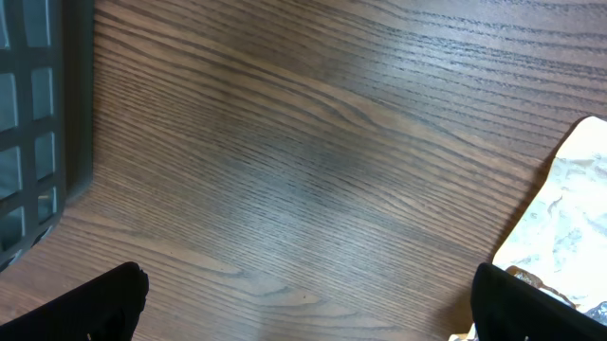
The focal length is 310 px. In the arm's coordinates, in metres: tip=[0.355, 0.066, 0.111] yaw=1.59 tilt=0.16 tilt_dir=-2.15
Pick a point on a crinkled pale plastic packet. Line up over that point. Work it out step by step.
Crinkled pale plastic packet: pixel (555, 244)
Spot straight below the gripper: (326, 161)
Gap right in the picture: about 0.147 m
Gap up in the picture: about -0.044 m
Picture right, in the arm's axes = (cos(yaw), sin(yaw)) = (cos(1.59), sin(1.59)) = (-0.019, 1.000)
Picture up, in the arm's axes = (-sin(yaw), cos(yaw)) = (-1.000, -0.019)
Move = gap right * picture right + gap up * picture up = 0.147 * (-0.019, 1.000) + (-0.044) * (-1.000, -0.019) = (0.041, 0.148) m
Goal = tip + move = (0.355, 0.066) + (0.041, 0.148) = (0.396, 0.214) m
Length of the move = sqrt(0.041^2 + 0.148^2) = 0.154 m
Lined up before the move (within 0.02 m)? 0.154 >= 0.02, so no
